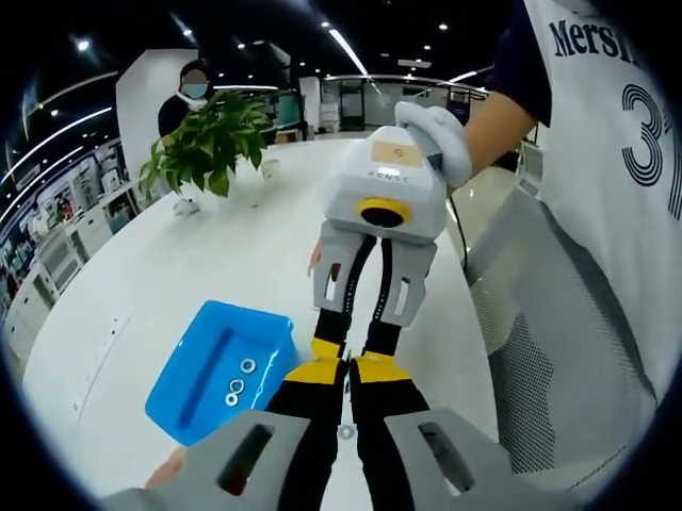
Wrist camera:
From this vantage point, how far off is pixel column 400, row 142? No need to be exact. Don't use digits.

Four inches.

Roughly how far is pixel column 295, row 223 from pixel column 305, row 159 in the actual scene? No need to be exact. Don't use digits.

Twenty-seven inches.

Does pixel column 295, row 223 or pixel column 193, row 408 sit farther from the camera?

Pixel column 295, row 223.

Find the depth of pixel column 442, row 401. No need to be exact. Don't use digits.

Seven inches.

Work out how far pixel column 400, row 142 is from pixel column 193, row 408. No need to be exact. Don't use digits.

Twelve inches.

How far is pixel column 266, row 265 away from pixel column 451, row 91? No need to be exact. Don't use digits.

Two hundred sixty-six inches.

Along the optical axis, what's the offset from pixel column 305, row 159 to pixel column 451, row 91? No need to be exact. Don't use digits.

One hundred thirty-two inches.

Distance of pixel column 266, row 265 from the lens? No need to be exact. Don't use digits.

Fifteen inches.

